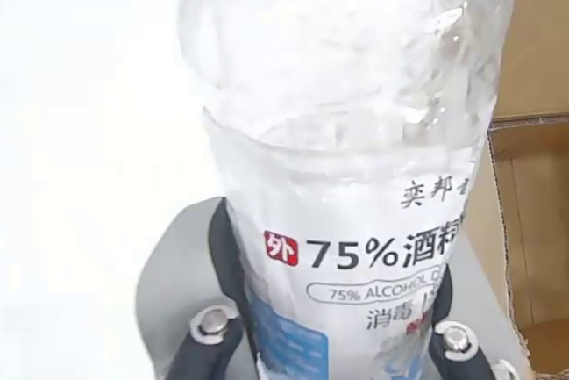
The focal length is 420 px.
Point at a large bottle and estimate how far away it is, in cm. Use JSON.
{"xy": [345, 21], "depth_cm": 6.3}
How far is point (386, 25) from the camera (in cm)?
6.3
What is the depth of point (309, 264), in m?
0.086
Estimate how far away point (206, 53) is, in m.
0.071
